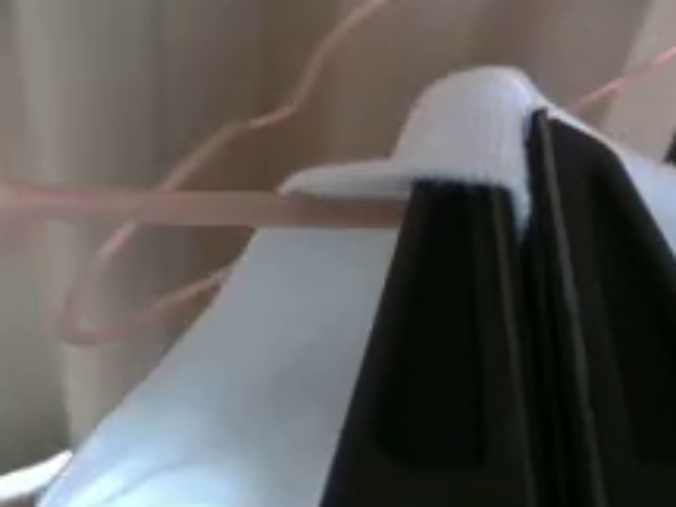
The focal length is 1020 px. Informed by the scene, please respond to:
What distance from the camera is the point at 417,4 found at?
67.8cm

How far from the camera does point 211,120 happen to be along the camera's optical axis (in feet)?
2.628

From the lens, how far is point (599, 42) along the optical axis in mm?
679

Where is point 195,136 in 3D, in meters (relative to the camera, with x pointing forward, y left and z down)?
(0.816, 0.112, -0.095)

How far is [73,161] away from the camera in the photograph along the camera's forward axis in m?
0.763

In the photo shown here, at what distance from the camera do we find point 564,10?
0.663 metres

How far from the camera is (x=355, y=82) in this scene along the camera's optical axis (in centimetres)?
74.4

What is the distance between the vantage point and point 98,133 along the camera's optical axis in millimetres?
759

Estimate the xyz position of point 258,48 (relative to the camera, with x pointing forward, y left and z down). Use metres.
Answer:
(0.732, 0.056, -0.149)

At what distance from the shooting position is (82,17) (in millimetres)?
659

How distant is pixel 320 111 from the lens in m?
0.777
